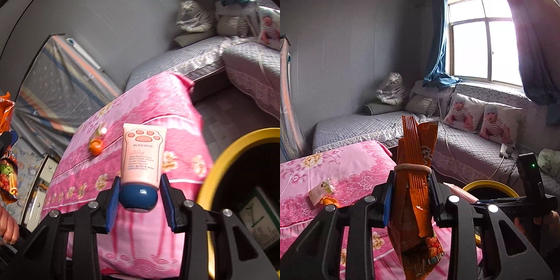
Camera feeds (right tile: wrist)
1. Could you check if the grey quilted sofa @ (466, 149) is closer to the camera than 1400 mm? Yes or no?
yes
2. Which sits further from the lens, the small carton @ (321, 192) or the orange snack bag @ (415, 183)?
The small carton, I'd say.
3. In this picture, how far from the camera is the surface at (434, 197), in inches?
It's 3.2 in away.
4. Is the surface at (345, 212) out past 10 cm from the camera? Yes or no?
no
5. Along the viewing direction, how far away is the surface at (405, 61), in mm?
I'd say 2056 mm.
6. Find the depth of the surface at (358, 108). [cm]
About 184.5 cm.
